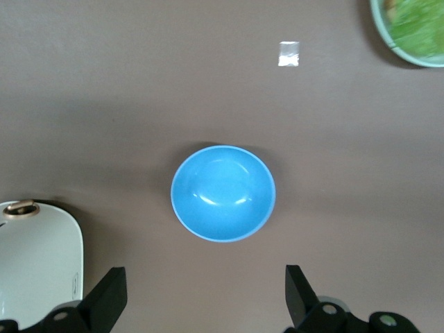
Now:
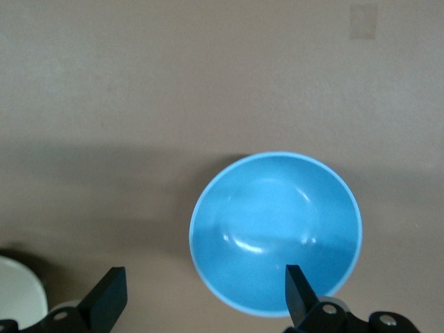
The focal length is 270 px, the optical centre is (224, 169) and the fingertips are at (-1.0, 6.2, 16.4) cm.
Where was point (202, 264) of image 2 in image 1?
[180, 211]
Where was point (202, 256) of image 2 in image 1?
[179, 206]
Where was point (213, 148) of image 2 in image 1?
[189, 136]
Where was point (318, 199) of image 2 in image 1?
[253, 173]
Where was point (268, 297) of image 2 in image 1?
[221, 231]
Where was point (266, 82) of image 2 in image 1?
[223, 94]
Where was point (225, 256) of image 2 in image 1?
[194, 206]
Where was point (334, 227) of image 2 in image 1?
[262, 191]
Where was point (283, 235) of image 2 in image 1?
[232, 194]
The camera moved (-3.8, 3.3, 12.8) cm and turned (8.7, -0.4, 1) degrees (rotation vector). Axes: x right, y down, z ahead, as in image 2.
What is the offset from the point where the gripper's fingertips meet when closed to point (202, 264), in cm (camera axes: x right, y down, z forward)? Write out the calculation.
Match in image 1: (180, 211)
Lens distortion: small
Corrected for the turn = (180, 211) rotated by (-8.7, 0.4, -1) degrees = (181, 255)
Parallax in x = 181 - 202 = -21 px
Pixels from centre = 181 - 224 = -43 px
Depth = (focal length * move right - pixels from centre * move ahead) / parallax = (270 * (-3.8) - (-43) * 12.8) / (-21) = (-1026 - (-550.4)) / (-21) = -475.6 / (-21) = 22.6 cm
Right of the camera = (x - centre x) * depth / focal length = (202 - 224) * 22.6 / 270 = -1.8 cm
Down from the camera = (y - centre y) * depth / focal length = (264 - 169) * 22.6 / 270 = 8.0 cm
Offset = (right, down, depth) - fingertips = (-1.8, 8.0, 22.6) - (-1.0, 6.2, 16.4) = (-0.8, 1.8, 6.2) cm
Would the fingertips close on that exact spot? no
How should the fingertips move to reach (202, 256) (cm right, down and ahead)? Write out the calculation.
Match in image 1: (179, 206)
Lens distortion: small
Corrected for the turn = (179, 206) rotated by (-8.7, 0.4, -1) degrees = (181, 250)
Parallax in x = 181 - 202 = -21 px
Pixels from centre = 181 - 224 = -43 px
Depth = (focal length * move right - pixels from centre * move ahead) / parallax = (270 * (-3.8) - (-43) * 12.8) / (-21) = (-1026 - (-550.4)) / (-21) = -475.6 / (-21) = 22.6 cm
Right of the camera = (x - centre x) * depth / focal length = (202 - 224) * 22.6 / 270 = -1.8 cm
Down from the camera = (y - centre y) * depth / focal length = (256 - 169) * 22.6 / 270 = 7.3 cm
Offset = (right, down, depth) - fingertips = (-1.8, 7.3, 22.6) - (-1.0, 6.2, 16.4) = (-0.8, 1.1, 6.2) cm
Would the fingertips close on that exact spot? no
